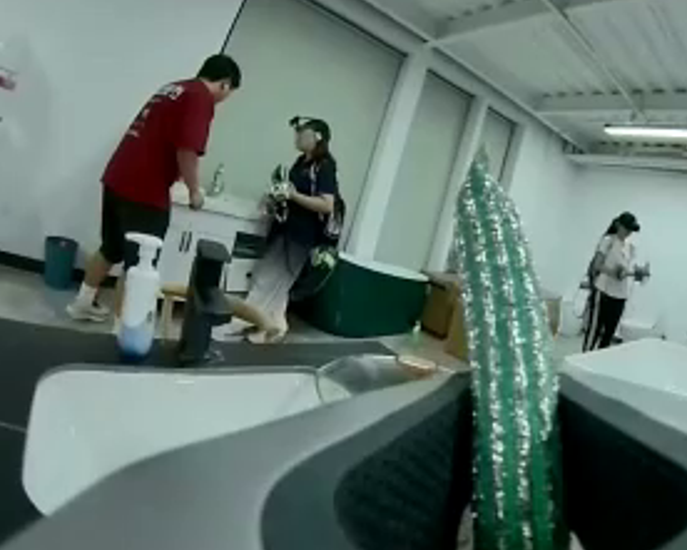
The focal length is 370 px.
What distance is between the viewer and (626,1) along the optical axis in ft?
4.65

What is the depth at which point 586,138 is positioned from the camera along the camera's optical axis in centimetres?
385.6

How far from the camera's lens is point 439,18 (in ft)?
9.75

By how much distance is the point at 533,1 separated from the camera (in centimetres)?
205.2

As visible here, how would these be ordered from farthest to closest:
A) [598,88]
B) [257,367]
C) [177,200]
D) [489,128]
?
[489,128]
[598,88]
[177,200]
[257,367]

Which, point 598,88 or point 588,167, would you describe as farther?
point 588,167

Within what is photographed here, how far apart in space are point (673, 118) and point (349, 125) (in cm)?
342.5

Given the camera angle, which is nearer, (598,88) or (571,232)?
(598,88)

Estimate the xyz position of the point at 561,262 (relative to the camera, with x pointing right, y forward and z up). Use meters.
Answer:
(2.887, 4.536, 0.080)

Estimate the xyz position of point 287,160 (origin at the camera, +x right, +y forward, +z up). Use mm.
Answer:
(-507, 3272, 946)

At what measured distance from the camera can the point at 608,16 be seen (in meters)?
1.85

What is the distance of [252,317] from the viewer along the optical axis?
1.17 m

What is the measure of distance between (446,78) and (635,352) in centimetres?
322.6

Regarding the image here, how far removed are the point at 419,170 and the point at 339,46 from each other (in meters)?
1.49

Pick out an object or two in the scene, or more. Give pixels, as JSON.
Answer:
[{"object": "cucumber", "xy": [509, 389]}]

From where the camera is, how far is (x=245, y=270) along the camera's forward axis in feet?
8.99

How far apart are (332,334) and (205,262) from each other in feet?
8.28

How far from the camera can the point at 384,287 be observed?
3.17 metres
